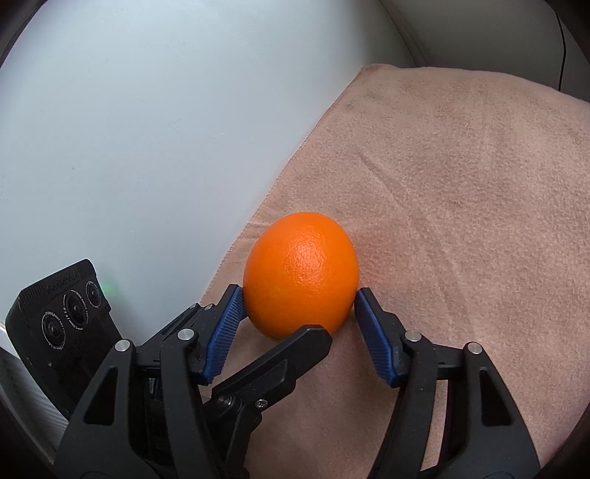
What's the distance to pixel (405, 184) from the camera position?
Maybe 13.7cm.
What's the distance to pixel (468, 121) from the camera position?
Maybe 11.5cm.
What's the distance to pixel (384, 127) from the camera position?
Maybe 16.7cm.
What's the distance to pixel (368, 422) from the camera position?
Maybe 8.7cm.
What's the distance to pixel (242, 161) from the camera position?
Maybe 18.9cm.
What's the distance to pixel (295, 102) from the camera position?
Maybe 19.6cm.
